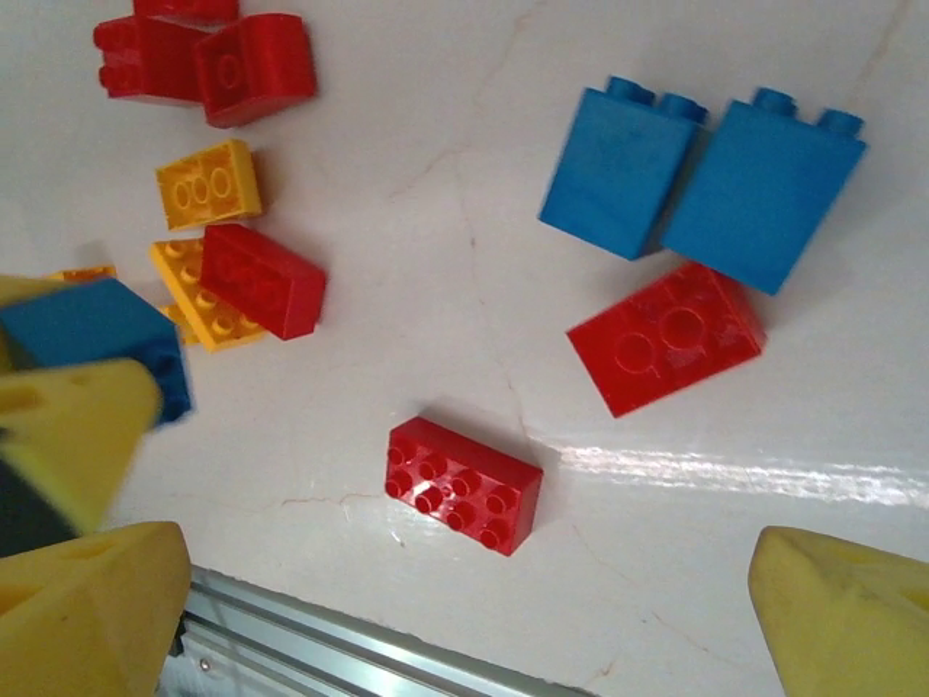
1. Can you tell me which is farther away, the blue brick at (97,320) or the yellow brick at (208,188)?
the yellow brick
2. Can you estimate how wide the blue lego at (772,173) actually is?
0.031 metres
